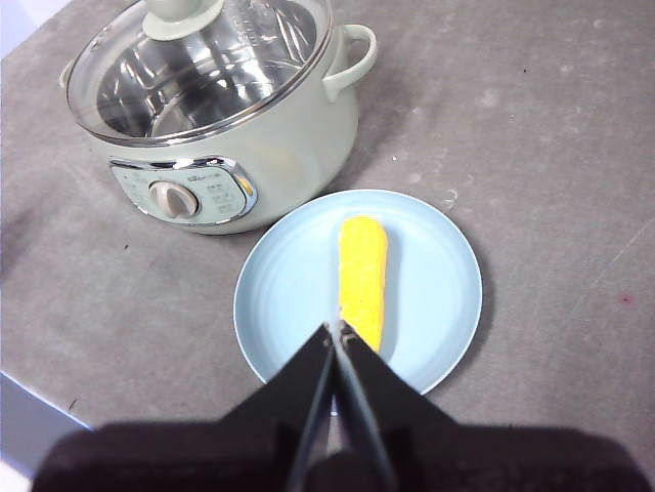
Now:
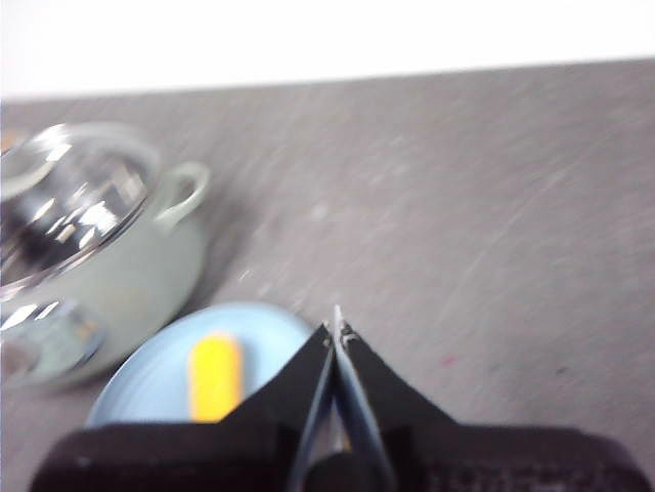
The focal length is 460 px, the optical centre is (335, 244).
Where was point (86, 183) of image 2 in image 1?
[246, 33]
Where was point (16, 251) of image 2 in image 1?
[174, 98]
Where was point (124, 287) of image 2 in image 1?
[283, 151]
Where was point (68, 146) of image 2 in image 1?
out of view
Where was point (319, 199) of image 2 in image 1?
[491, 84]
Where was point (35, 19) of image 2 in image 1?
out of view
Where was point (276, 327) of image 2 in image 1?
[427, 222]
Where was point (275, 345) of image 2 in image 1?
[420, 242]
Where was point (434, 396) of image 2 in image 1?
[601, 333]
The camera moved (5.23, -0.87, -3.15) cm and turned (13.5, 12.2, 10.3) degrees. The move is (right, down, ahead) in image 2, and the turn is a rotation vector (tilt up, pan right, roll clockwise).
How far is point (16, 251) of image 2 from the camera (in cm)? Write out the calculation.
In image 1: (174, 98)
Lens distortion: small
Corrected for the turn = (174, 98) rotated by (-13.5, -12.2, -10.3) degrees = (47, 243)
Parallax in x = 47 - 16 = 31 px
Pixels from centre = 47 - 335 = -288 px
Depth = (focal length * move right - pixels from centre * move ahead) / parallax = (460 * 5.23 - (-288) * (-3.15)) / 31 = (2405.8 - 907.2) / 31 = 1498.6 / 31 = 48.3 cm
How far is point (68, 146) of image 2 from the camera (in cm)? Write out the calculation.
In image 1: out of view, so can't triangulate
Estimated depth ~ 48.8 cm
